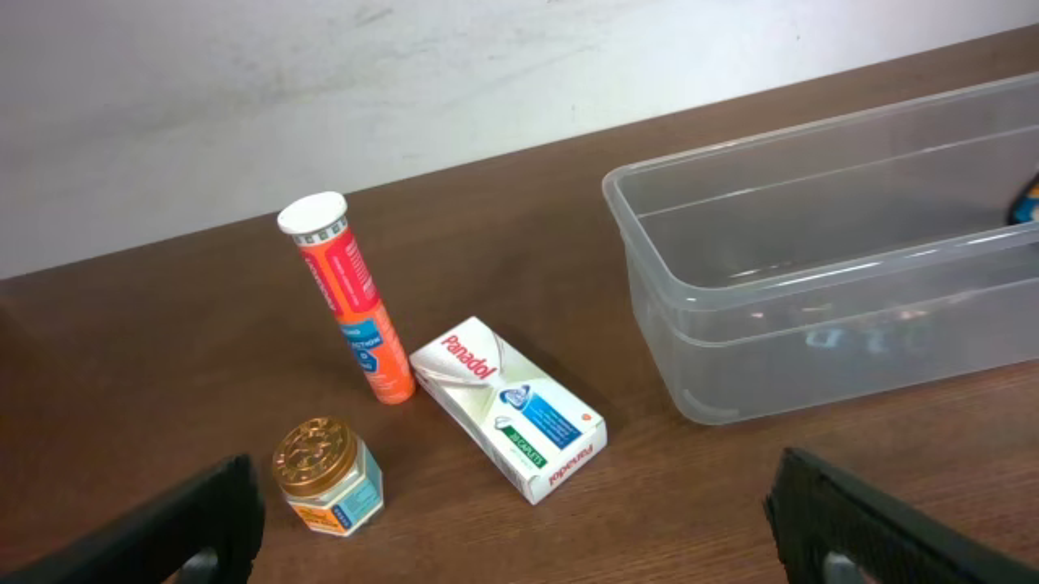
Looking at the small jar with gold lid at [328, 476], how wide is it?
57mm

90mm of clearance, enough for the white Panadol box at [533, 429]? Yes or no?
yes

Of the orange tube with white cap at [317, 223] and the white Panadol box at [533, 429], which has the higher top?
the orange tube with white cap

